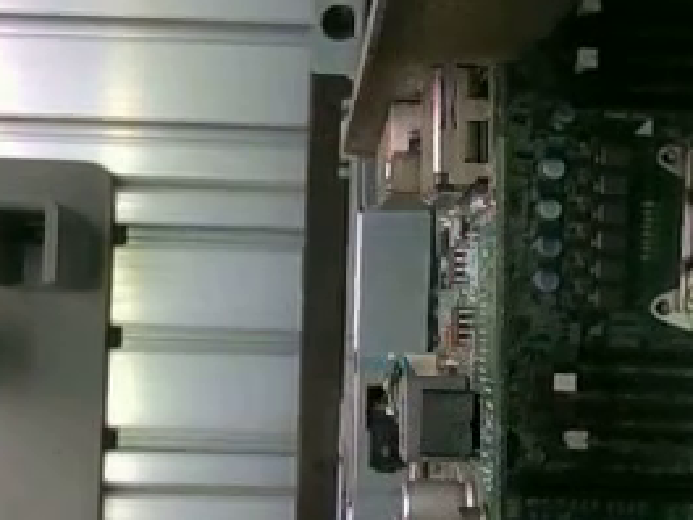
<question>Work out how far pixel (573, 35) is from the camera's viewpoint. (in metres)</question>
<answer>0.383 m</answer>
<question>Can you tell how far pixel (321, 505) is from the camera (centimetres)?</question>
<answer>37.8 cm</answer>
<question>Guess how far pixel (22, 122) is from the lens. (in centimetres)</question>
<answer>40.6 cm</answer>
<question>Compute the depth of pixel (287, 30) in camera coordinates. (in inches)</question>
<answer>16.0 in</answer>
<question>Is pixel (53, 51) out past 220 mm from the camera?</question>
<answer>yes</answer>
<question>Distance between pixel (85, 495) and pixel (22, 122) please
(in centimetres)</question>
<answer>14.5 cm</answer>
